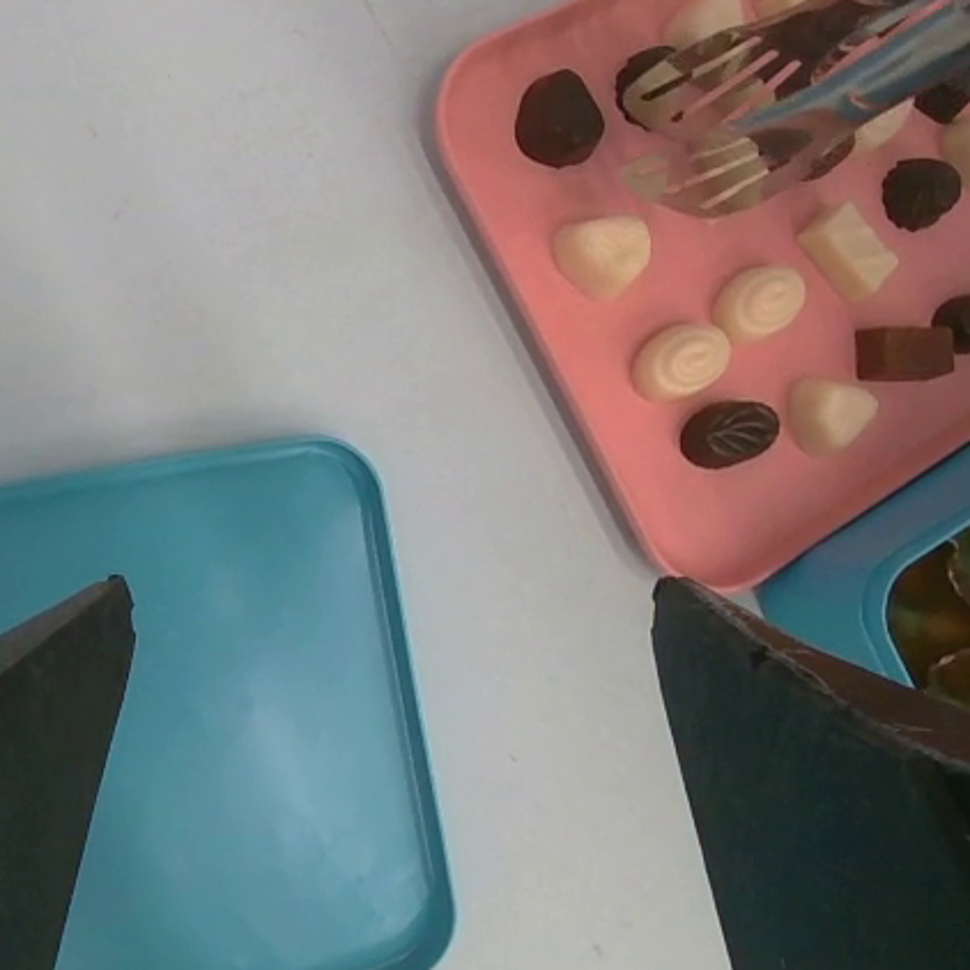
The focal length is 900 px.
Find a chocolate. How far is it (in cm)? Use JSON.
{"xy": [683, 359], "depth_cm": 32.4}
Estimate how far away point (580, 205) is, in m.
0.331
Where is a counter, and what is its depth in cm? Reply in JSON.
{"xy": [3, 212], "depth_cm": 28.3}
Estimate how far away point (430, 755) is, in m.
0.312
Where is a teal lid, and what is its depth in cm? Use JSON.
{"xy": [233, 697], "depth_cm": 29.5}
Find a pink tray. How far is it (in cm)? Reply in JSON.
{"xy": [679, 506], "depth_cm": 33.6}
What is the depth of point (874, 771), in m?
0.081
